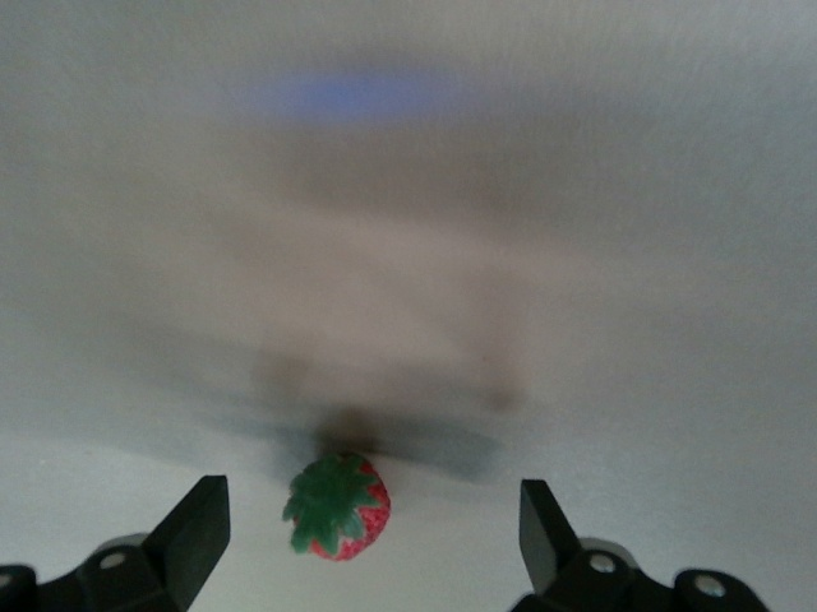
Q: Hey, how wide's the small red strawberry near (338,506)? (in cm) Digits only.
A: 2.9
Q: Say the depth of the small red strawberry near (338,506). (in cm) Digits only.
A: 14.3
